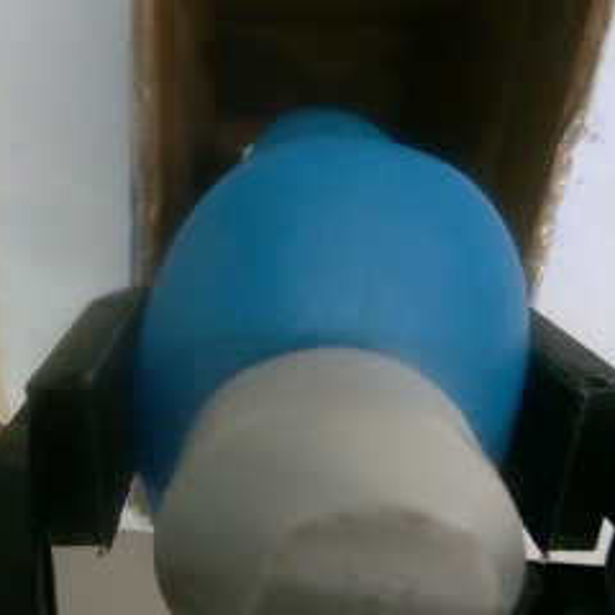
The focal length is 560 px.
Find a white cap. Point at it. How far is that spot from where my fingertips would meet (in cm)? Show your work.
Where the fingertips would meet: pixel (293, 344), depth ~ 11.4 cm
White cap: pixel (339, 511), depth ~ 5.0 cm
Ahead = object depth - fingertip depth = 5.0 - 11.4 = -6.4 cm
Right of the fingertips ~ -0.1 cm
Down from the fingertips ~ 1.1 cm
Total distance = sqrt(ahead**2 + right**2 + down**2) = sqrt((-6.4)**2 + (-0.1)**2 + 1.1**2) = 6.5 cm
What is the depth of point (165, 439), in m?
0.08
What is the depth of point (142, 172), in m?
0.13
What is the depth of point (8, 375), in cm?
33.9
